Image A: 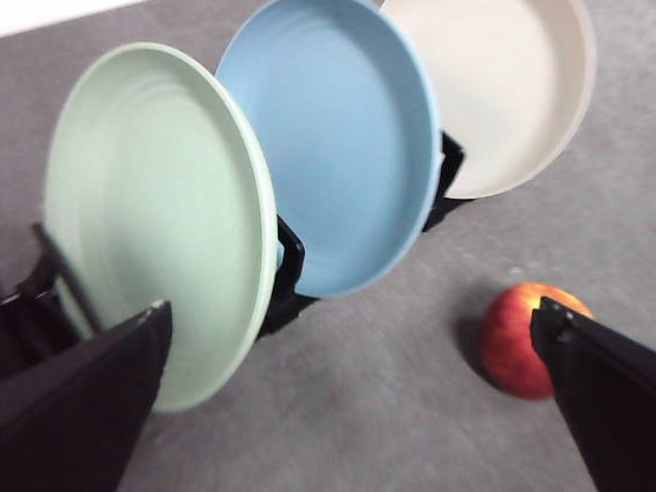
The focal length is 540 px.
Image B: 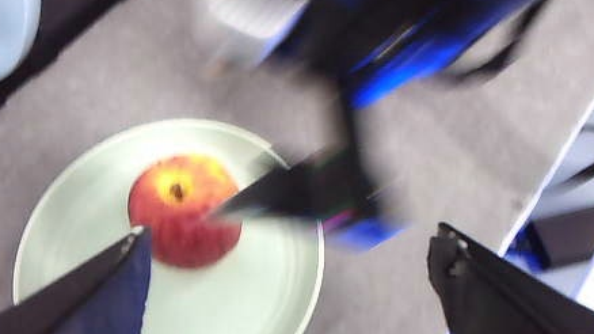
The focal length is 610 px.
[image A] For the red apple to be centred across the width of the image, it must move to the left.
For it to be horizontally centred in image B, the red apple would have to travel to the right.
